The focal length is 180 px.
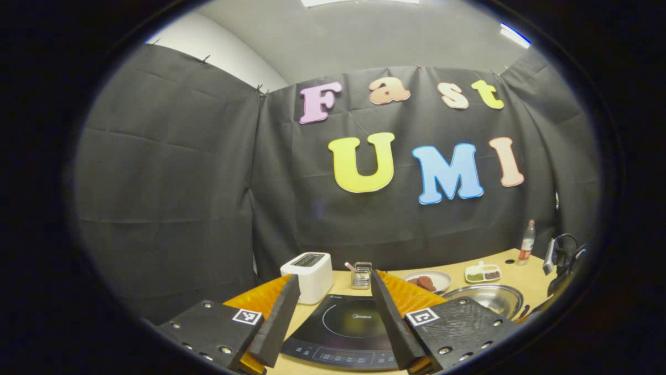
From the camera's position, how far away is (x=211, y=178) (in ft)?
2.64

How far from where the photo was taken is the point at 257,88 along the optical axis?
4.121ft

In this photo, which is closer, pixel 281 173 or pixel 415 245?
pixel 415 245

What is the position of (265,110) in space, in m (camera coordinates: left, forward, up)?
(0.512, 1.156, 0.660)

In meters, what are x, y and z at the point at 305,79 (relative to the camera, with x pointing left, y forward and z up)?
(0.458, 2.314, 1.956)

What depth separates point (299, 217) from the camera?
97.3 cm

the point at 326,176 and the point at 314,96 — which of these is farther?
the point at 314,96

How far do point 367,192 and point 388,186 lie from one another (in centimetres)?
11.4

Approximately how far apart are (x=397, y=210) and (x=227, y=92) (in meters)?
1.41

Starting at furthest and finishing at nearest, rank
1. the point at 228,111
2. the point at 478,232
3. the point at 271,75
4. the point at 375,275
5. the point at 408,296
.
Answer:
the point at 271,75
the point at 228,111
the point at 478,232
the point at 375,275
the point at 408,296

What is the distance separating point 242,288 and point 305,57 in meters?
2.95

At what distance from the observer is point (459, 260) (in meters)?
0.69

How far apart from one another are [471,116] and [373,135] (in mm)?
648

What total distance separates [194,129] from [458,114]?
1515 millimetres

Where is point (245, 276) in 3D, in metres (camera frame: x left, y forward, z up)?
(0.516, 0.819, -0.589)

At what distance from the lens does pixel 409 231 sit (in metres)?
0.80

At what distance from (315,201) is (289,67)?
2.46m

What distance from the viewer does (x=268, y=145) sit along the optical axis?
41.91 inches

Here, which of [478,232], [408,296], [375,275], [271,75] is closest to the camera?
[408,296]

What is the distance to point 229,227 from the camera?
2.753ft

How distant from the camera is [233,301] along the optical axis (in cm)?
8.7

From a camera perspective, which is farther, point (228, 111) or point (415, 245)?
point (228, 111)

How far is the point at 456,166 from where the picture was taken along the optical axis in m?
0.75
